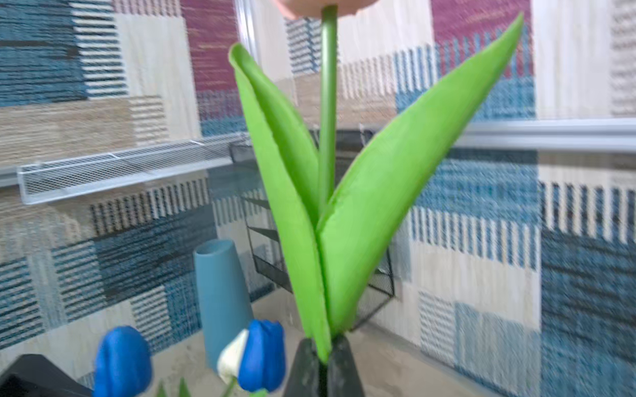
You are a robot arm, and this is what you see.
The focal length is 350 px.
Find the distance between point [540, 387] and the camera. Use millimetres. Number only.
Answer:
526
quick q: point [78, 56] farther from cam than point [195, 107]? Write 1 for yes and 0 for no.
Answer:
0
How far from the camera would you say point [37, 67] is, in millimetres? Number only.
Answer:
614
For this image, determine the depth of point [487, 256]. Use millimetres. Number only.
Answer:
543
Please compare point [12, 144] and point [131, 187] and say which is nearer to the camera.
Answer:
point [12, 144]
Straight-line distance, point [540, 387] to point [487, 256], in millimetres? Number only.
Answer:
183
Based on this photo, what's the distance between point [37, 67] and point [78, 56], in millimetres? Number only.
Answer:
67
